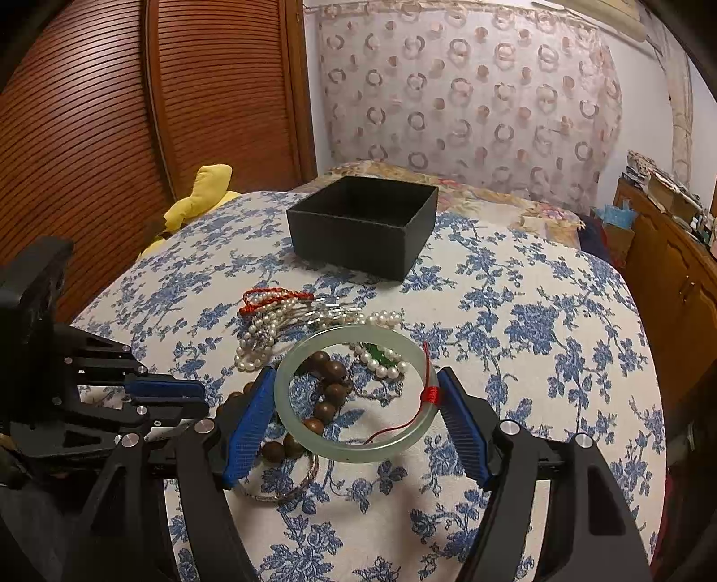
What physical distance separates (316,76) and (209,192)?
1.908 m

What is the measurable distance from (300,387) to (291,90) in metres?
1.421

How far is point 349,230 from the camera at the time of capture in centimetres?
24.6

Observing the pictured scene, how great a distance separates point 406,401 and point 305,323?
0.103 m

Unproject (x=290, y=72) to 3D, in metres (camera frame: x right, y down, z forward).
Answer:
(-0.325, -1.119, 0.965)

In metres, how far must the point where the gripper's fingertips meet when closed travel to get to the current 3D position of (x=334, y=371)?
0.048

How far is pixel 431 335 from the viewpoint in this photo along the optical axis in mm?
209

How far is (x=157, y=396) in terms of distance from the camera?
145 mm

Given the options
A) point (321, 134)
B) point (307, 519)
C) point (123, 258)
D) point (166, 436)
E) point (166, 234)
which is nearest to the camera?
point (307, 519)

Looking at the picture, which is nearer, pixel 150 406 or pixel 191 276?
pixel 150 406

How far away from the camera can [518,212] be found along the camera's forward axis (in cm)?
102.4

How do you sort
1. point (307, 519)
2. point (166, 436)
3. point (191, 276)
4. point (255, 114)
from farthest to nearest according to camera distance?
point (255, 114)
point (191, 276)
point (166, 436)
point (307, 519)

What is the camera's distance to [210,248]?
34.3 cm

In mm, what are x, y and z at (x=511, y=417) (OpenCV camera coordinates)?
(102, 76, 150)

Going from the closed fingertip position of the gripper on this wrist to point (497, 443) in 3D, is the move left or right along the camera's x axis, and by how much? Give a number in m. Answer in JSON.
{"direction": "right", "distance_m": 0.042}

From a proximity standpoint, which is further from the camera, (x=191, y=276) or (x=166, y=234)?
(x=166, y=234)

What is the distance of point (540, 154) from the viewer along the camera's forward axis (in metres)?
1.423

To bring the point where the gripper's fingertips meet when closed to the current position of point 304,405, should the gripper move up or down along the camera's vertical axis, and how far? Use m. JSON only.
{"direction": "down", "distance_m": 0.032}

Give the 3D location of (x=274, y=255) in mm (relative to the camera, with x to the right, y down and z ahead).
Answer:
(-98, -54, 311)

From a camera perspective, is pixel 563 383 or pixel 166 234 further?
pixel 166 234

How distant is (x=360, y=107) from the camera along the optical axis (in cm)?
178.8

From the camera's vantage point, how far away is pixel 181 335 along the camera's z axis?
22.2 centimetres

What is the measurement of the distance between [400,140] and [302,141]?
93.3 centimetres

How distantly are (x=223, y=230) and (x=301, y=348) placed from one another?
1.120 feet

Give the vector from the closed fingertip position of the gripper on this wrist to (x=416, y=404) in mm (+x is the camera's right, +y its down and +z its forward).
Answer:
(37, 30, 38)

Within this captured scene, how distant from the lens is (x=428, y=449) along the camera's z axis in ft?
0.470

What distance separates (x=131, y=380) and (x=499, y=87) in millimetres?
2198
